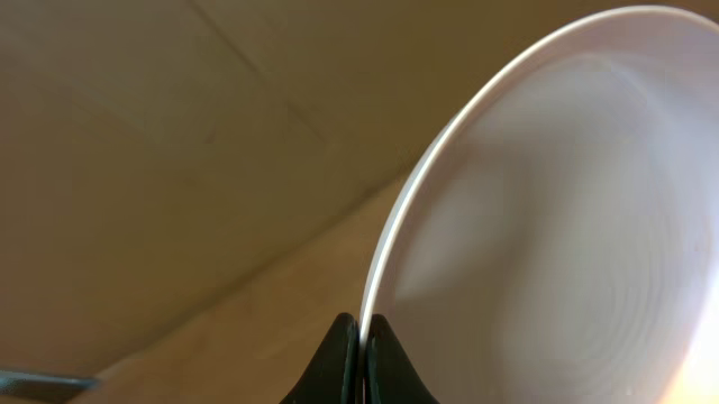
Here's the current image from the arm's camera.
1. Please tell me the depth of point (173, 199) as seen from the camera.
In camera coordinates, point (173, 199) has a depth of 19.7 inches.
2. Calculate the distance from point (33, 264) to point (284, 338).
Between point (33, 264) and point (284, 338), the distance is 14.9 inches.
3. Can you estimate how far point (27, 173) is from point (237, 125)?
The 3D distance between point (237, 125) and point (27, 173) comes to 9.9 inches.
